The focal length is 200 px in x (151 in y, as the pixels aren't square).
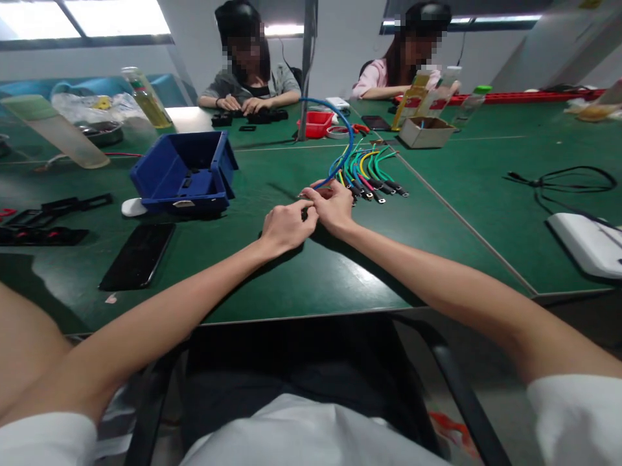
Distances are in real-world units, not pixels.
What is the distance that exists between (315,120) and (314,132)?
13.8 centimetres

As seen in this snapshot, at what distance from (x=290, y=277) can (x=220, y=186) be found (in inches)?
9.89

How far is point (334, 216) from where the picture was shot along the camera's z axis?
327 mm

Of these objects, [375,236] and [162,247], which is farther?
[162,247]

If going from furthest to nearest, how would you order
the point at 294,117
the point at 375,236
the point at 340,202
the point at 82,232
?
the point at 294,117, the point at 82,232, the point at 340,202, the point at 375,236

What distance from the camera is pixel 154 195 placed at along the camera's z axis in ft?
1.214

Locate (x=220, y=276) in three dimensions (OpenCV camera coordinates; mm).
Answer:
(-116, 74, 253)

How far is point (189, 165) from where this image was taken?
0.492 meters

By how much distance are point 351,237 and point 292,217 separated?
3.90 inches

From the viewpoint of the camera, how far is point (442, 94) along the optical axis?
23.66 inches

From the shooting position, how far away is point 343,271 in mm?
320

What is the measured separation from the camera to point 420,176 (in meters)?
0.519

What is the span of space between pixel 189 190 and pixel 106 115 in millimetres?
698

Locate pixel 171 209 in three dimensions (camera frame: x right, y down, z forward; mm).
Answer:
(-298, -65, 407)

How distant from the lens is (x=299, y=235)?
30.3 cm

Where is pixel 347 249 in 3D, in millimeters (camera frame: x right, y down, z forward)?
(60, 37, 347)

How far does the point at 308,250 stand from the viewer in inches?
13.50

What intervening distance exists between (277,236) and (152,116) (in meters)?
0.922

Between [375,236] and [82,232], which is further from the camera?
[82,232]

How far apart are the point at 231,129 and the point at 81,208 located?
59.4cm

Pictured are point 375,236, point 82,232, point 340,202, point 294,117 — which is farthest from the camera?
point 294,117

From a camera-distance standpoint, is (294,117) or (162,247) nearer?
(162,247)

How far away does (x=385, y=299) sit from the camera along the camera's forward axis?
0.961 ft
